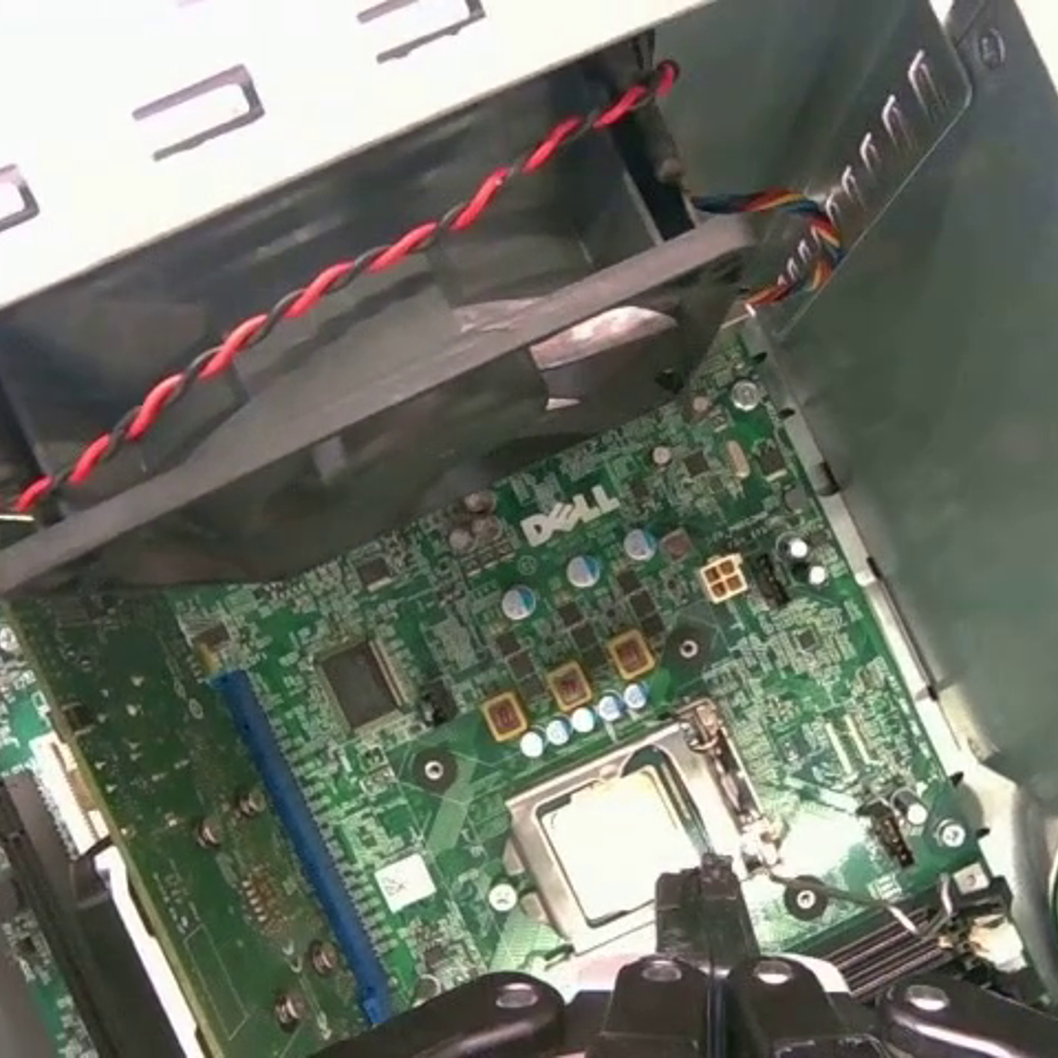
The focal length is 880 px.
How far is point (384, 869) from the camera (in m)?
0.23
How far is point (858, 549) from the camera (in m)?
0.25
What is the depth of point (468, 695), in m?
0.23
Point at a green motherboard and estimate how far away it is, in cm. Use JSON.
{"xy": [609, 671], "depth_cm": 23.4}
